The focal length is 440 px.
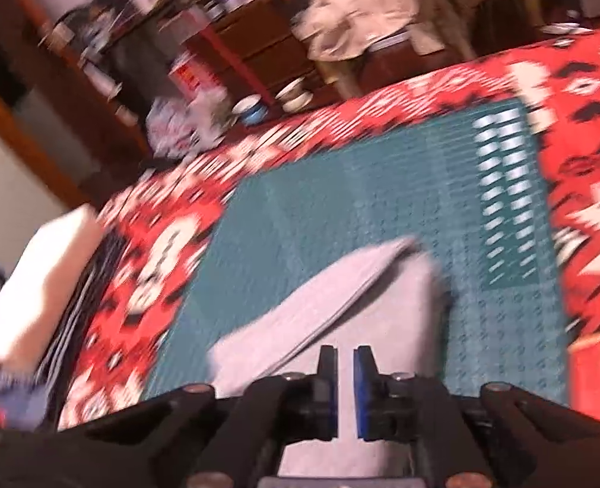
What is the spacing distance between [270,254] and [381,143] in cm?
13.8

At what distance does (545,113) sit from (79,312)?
497 mm

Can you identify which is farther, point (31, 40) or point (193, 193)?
point (31, 40)

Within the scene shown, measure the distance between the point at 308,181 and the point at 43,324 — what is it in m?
0.320

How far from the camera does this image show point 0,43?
2.409 meters

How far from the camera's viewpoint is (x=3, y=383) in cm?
44.0

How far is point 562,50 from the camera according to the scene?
1.087 ft

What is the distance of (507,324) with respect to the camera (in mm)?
203

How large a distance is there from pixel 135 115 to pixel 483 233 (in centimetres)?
236.7

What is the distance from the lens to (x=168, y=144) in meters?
2.256

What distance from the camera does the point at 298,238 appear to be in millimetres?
350

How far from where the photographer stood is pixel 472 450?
6.3cm

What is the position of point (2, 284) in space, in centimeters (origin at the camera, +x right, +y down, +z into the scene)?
(-110.5, 14.3, 135.1)

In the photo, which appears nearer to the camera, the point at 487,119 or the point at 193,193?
the point at 487,119

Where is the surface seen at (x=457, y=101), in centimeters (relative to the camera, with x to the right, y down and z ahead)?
(14.2, -13.1, 36.8)

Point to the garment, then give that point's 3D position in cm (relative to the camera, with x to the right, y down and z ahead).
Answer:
(356, 297), at (2.8, 2.6, 21.5)

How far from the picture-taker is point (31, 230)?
1.754 meters
